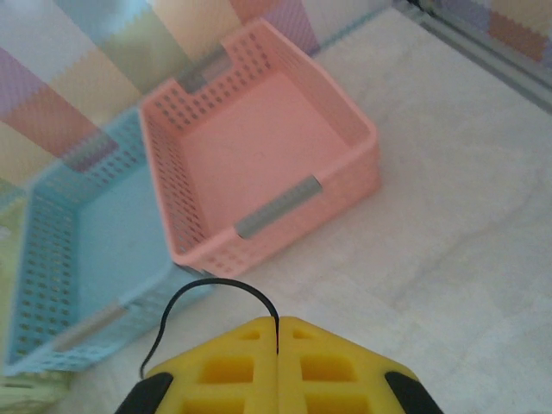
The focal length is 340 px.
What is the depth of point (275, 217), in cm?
28.4
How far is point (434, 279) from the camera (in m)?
0.280
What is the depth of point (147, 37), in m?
0.444
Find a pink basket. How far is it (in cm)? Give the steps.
Pixel: (301, 216)
Opposite edges: (159, 204), (340, 89)
Size in the image = √((340 - 159)² + (204 - 89)²) = 214 px
Real size ≈ 21.0 cm
Distance from the camera = focal length · real size / size in the image = 340 · 21.0 / 214 = 33.4 cm
